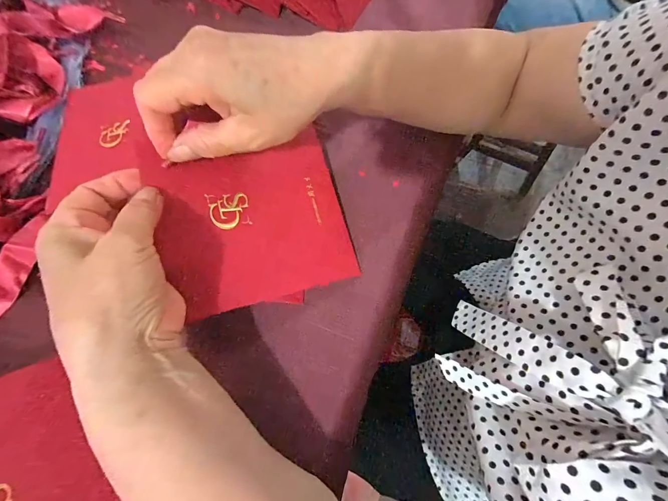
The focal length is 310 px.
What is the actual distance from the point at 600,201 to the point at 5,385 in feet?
1.274

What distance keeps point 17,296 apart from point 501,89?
41.6 centimetres

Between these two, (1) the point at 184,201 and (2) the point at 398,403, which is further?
(2) the point at 398,403

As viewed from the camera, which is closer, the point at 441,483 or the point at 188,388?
the point at 188,388

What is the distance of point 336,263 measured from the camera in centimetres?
24.2

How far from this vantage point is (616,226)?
19.4 centimetres

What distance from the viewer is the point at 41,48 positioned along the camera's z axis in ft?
0.939

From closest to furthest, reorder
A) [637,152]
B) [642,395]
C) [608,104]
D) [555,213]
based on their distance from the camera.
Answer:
[642,395]
[637,152]
[608,104]
[555,213]

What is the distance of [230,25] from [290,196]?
240 millimetres

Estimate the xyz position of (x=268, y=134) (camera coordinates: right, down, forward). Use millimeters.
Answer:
(-39, -70, 185)

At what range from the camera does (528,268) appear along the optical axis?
0.798 feet

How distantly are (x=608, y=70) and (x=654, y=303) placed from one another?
0.147 meters

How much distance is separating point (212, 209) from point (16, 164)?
19.0cm

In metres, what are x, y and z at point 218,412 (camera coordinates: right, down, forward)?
(-0.062, 0.087, 0.166)

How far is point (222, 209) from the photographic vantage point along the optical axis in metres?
0.224

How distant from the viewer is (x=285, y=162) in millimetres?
251

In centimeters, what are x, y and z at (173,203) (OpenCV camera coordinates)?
(-10.9, -3.2, 20.7)

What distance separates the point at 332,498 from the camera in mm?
191

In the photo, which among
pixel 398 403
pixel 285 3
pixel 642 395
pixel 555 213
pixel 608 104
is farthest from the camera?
pixel 398 403

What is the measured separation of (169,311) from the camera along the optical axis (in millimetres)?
167

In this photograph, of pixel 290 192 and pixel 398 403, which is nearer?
pixel 290 192

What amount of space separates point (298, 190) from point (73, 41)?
0.297 m

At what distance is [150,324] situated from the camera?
15.6 centimetres
